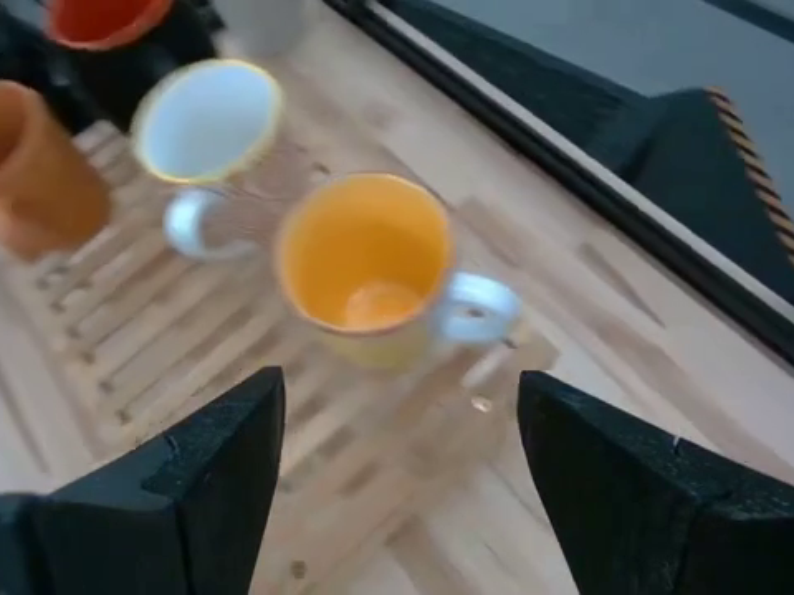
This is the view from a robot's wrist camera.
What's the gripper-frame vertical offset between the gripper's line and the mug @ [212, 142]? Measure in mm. up: 31
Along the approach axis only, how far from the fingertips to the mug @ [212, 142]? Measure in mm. 240
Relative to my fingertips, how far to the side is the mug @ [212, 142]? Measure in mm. left: 98
